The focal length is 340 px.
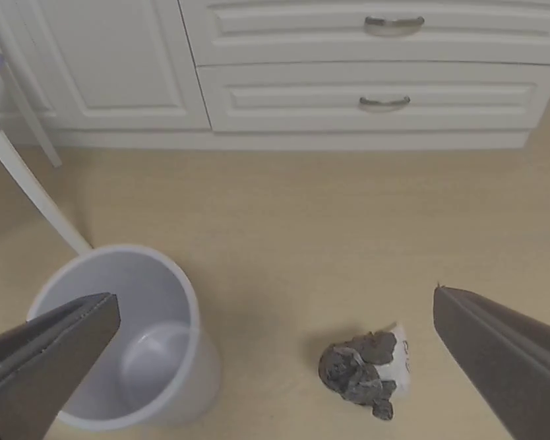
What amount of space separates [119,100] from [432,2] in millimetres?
721

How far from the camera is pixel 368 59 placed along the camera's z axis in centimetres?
59.3

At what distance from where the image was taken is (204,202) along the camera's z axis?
30.77 inches

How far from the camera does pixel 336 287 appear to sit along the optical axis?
2.094 feet

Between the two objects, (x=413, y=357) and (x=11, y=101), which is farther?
(x=11, y=101)

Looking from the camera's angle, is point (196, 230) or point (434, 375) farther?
point (196, 230)

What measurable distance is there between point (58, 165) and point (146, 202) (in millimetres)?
354

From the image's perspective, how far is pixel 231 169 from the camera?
83.6 cm

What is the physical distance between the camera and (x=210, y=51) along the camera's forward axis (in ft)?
2.016

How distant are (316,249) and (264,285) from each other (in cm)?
12.4

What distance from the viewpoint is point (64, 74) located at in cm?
69.1

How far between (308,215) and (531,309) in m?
0.476

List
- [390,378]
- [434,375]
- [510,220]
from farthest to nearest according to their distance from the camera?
[510,220]
[434,375]
[390,378]

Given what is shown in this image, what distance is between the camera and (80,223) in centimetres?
77.1

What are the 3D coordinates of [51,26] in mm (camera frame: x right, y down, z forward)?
(-501, -395, 583)

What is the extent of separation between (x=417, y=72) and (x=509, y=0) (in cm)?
22.6

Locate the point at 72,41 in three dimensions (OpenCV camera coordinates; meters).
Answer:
(-0.455, -0.370, 0.613)

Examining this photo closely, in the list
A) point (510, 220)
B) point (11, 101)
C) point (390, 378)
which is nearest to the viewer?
point (390, 378)

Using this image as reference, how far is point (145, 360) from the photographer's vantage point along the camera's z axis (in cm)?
58.2

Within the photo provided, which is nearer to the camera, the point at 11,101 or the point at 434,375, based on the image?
the point at 434,375

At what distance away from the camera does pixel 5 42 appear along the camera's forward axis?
2.032 feet

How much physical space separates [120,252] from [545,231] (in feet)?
2.645

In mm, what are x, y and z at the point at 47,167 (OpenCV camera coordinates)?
(-676, -124, 895)
